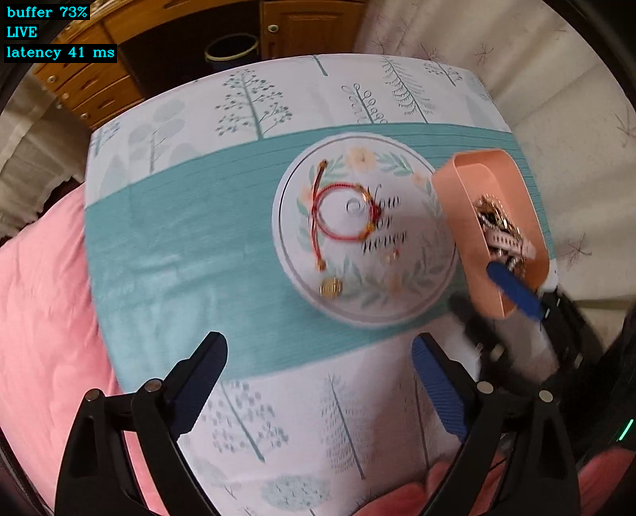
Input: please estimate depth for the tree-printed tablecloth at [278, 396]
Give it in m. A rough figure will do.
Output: 0.21 meters
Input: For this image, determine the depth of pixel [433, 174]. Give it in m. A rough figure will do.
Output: 0.24 meters
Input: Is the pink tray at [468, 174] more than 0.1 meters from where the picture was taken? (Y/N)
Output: Y
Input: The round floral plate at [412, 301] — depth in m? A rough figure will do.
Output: 0.23 meters
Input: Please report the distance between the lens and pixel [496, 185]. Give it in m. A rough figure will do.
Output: 0.26 meters
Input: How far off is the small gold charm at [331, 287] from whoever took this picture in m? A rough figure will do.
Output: 0.22 meters
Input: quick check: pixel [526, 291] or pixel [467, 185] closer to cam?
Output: pixel [526, 291]
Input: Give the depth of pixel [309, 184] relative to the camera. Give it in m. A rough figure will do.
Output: 0.23 meters
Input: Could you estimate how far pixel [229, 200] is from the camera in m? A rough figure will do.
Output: 0.22 meters
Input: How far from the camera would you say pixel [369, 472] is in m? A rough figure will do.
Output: 0.22 meters
